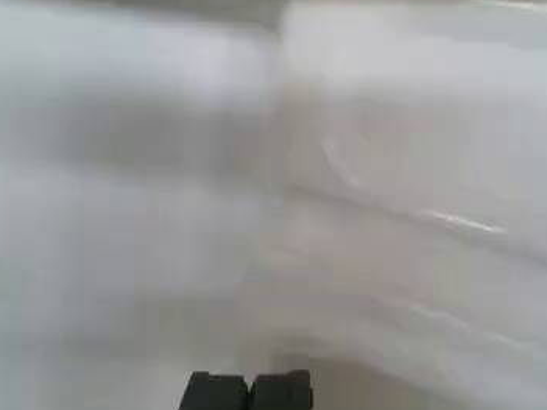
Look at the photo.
Camera distance of point <239, 267>?
about 24.5 cm
Determine the distance from point <237, 208> to point <172, 195>.
about 2.6 cm
What's the depth of point <237, 208> in this frame?
about 24.1 cm
Say how far point <172, 262> is from point <128, 268>.
about 1.7 cm
